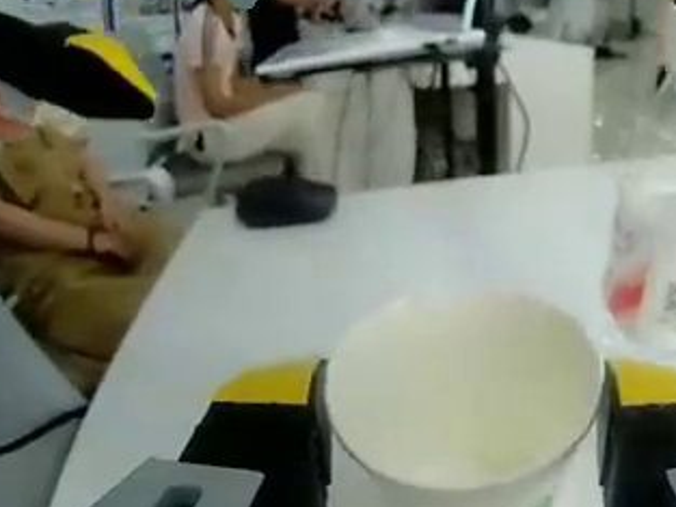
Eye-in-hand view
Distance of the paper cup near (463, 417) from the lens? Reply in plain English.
From the lens, the paper cup near (463, 417) is about 9.5 centimeters away.

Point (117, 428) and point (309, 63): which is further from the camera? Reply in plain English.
Of point (117, 428) and point (309, 63), the camera is farther from point (309, 63).

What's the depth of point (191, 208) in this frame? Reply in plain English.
Point (191, 208) appears at a camera distance of 130.3 centimeters.

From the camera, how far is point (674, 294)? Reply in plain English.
The camera depth at point (674, 294) is 11.8 centimeters.

